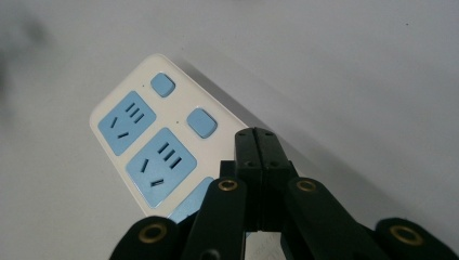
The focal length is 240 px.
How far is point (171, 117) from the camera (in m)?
0.14
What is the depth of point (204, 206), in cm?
6.1
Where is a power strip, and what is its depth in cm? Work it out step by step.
Location: (165, 129)
Opposite edges: (125, 183), (204, 90)
Size in pixels = sqrt((204 - 125)^2 + (183 - 90)^2) = 122 px
Real size ≈ 6.9 cm
Distance = focal length * real size / size in pixels = 240 * 6.9 / 122 = 13.6 cm
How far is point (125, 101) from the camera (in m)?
0.16
